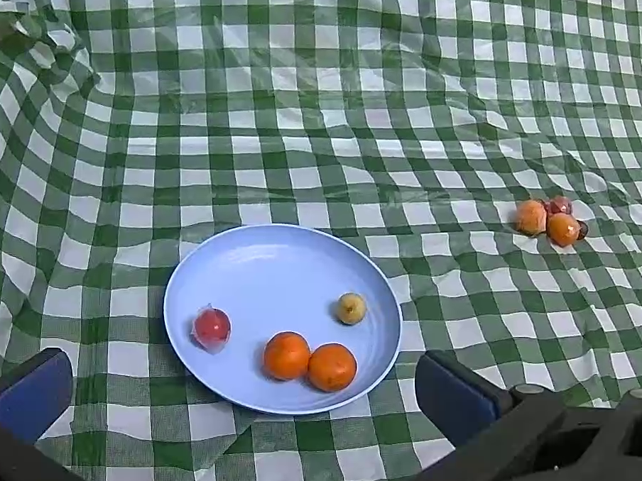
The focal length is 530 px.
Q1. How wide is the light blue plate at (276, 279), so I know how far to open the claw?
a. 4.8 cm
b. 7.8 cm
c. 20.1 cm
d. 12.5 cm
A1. c.

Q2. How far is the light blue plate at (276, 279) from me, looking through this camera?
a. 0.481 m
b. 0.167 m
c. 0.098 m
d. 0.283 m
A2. a.

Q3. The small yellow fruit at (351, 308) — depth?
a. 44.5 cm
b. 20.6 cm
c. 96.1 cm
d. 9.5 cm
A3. a.

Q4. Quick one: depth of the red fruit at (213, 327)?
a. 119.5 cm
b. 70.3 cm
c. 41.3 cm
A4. c.

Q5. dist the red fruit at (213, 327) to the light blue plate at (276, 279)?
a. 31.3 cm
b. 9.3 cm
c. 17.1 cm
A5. b.

